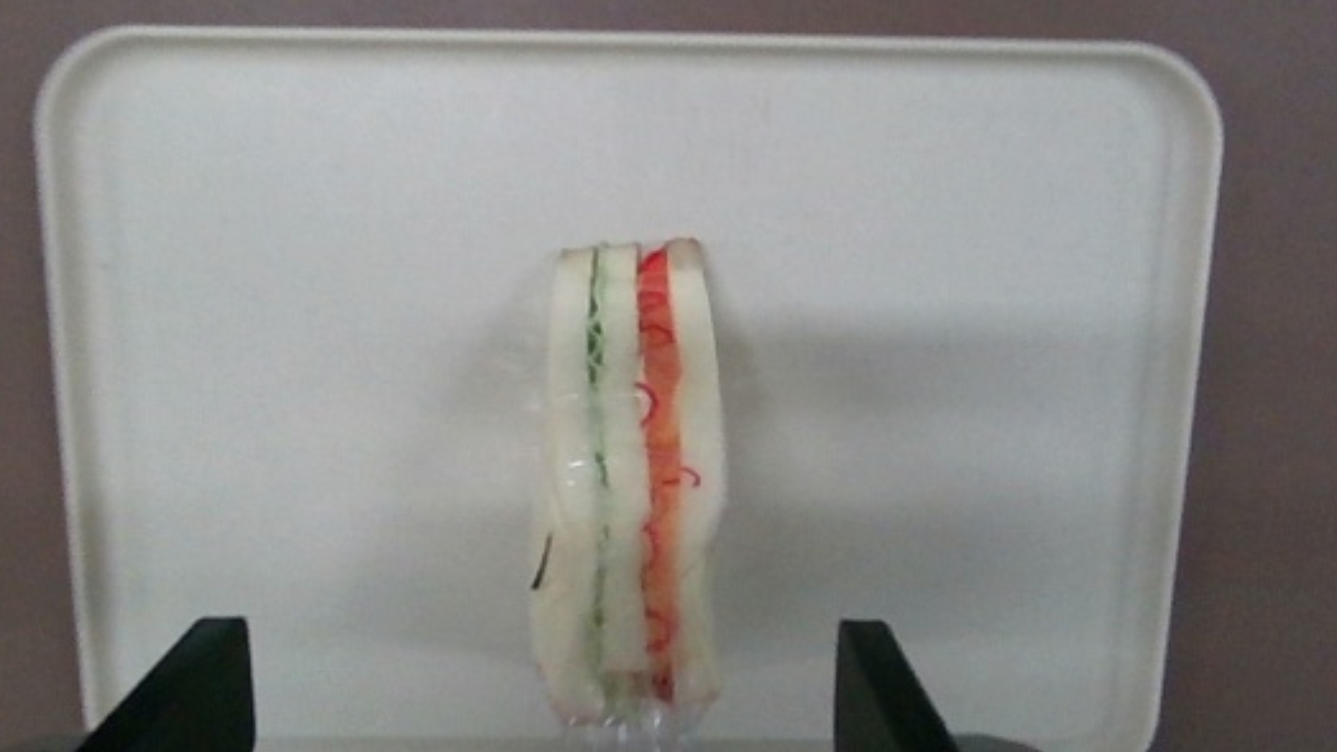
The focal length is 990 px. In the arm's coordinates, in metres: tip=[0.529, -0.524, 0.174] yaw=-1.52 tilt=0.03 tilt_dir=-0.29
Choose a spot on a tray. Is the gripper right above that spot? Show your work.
Tray: at (308, 226)
Going straight down, the gripper lands at: (576, 446)
Offset right in the image ≈ -0.089 m
Offset up in the image ≈ 0.060 m
Image right, in the arm's axes = (cos(yaw), sin(yaw)) = (cos(-1.52), sin(-1.52)) = (0.051, -0.999)
Image up, in the arm's axes = (-sin(yaw), cos(yaw)) = (0.999, 0.051)
Move = offset right · image right + offset up · image up = -0.089 · (0.051, -0.999) + 0.060 · (0.999, 0.051) = (0.055, 0.092) m
New position = tip + move = (0.529, -0.524) + (0.055, 0.092) = (0.584, -0.432) m
Length of the move = √(0.055² + 0.092²) = 0.107 m
Lined up (within 0.02 m)? 0.107 ≥ 0.02, so no
